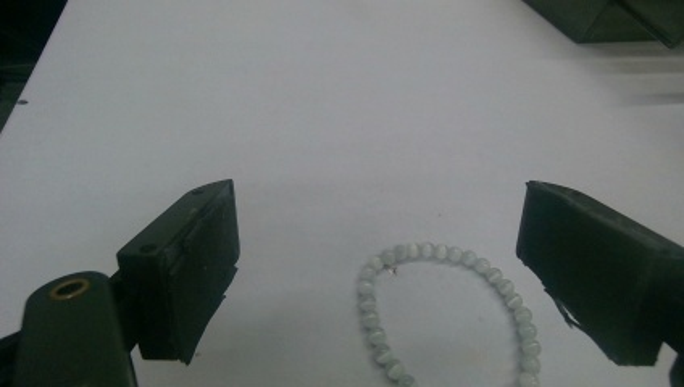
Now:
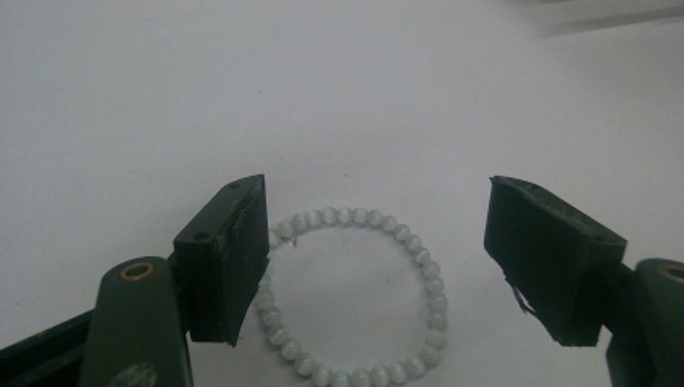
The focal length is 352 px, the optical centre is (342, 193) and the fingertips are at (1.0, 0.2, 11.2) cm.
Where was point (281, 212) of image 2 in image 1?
[383, 240]
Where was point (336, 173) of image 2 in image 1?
[431, 211]
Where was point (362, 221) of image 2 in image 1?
[457, 260]
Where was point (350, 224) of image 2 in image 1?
[445, 261]
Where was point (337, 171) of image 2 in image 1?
[432, 210]
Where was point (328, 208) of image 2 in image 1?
[427, 243]
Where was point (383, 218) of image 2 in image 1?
[476, 259]
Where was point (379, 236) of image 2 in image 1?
[472, 276]
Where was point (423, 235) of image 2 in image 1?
[515, 281]
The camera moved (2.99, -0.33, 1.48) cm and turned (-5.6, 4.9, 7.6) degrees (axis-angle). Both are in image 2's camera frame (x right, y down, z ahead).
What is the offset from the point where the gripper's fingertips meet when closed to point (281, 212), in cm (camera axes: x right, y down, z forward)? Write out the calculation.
In image 1: (383, 240)
Lens distortion: small
Corrected for the turn = (383, 240) rotated by (5.6, -4.9, -7.6) degrees = (356, 201)
Shift in x = 356 − 281 = 75 px
Pixels from centre = 356 − 342 = 14 px
Depth = (focal length × move right − pixels from centre × move ahead) / shift = (352 × 2.99 − 14 × 1.48) / 75 = (1052.48 − 20.72) / 75 = 1031.76 / 75 = 13.8 cm
Right of the camera = (x − centre x) × depth / focal length = (281 − 342) × 13.8 / 352 = -2.4 cm
Down from the camera = (y − centre y) × depth / focal length = (212 − 193) × 13.8 / 352 = 0.7 cm
Offset = (right, down, depth) − fingertips = (-2.4, 0.7, 13.8) − (1.0, 0.2, 11.2) = (-3.4, 0.5, 2.6) cm
Would the fingertips close on that exact spot? no
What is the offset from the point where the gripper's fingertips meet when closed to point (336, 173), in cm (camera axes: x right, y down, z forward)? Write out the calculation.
In image 1: (431, 211)
Lens distortion: small
Corrected for the turn = (431, 211) rotated by (5.6, -4.9, -7.6) degrees = (399, 167)
Shift in x = 399 − 336 = 63 px
Pixels from centre = 399 − 342 = 57 px
Depth = (focal length × move right − pixels from centre × move ahead) / shift = (352 × 2.99 − 57 × 1.48) / 63 = (1052.48 − 84.36) / 63 = 968.12 / 63 = 15.4 cm
Right of the camera = (x − centre x) × depth / focal length = (336 − 342) × 15.4 / 352 = -0.3 cm
Down from the camera = (y − centre y) × depth / focal length = (173 − 193) × 15.4 / 352 = -0.9 cm
Offset = (right, down, depth) − fingertips = (-0.3, -0.9, 15.4) − (1.0, 0.2, 11.2) = (-1.3, -1.1, 4.2) cm
Would the fingertips close on that exact spot? no
